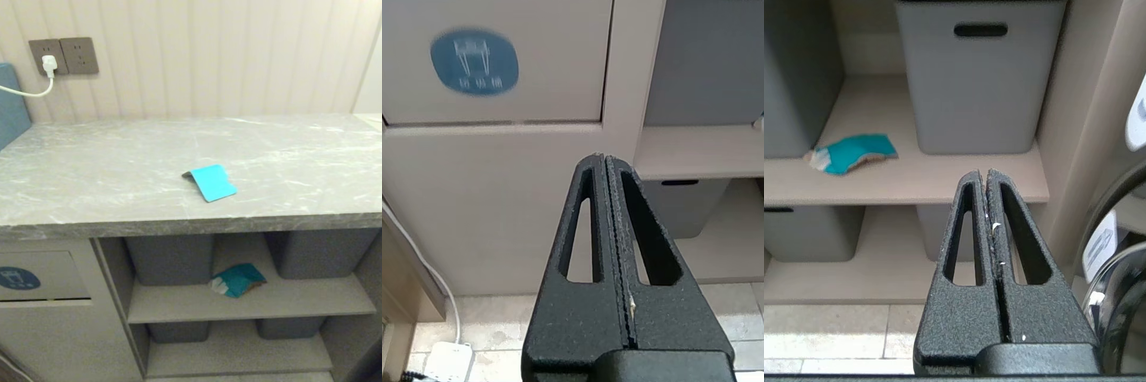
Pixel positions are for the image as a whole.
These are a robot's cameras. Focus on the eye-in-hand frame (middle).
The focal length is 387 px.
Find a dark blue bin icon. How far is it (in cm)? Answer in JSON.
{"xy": [475, 62], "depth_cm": 46.0}
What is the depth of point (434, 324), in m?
0.964
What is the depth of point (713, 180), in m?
0.829
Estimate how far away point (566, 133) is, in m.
0.553
